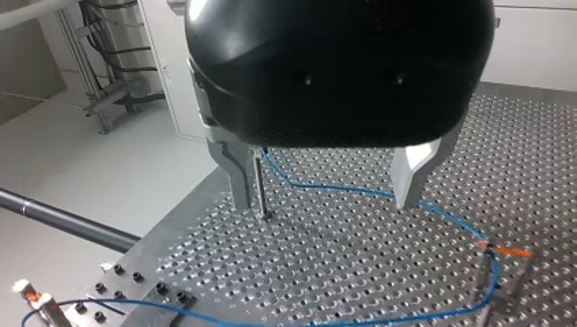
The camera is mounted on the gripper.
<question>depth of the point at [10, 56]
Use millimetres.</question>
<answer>2357 millimetres</answer>
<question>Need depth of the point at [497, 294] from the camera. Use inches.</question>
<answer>17.5 inches</answer>
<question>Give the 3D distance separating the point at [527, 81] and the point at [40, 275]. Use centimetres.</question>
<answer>173.0 centimetres</answer>
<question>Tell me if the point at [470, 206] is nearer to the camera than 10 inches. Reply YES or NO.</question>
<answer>NO</answer>
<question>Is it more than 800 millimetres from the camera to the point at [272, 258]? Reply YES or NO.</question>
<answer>NO</answer>
